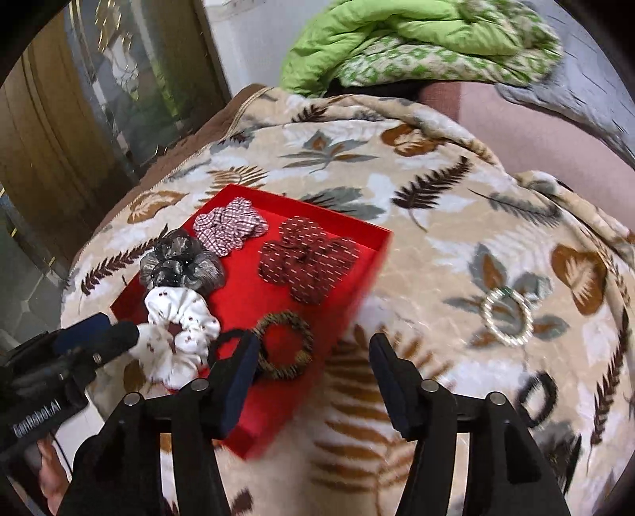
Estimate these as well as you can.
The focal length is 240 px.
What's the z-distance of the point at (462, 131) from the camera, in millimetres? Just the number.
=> 341
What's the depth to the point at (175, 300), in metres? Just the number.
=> 0.19
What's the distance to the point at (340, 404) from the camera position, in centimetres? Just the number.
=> 17
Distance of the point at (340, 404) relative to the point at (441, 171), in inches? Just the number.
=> 15
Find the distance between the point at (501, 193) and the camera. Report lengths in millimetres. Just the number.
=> 291
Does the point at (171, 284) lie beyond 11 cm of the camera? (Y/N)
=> Y
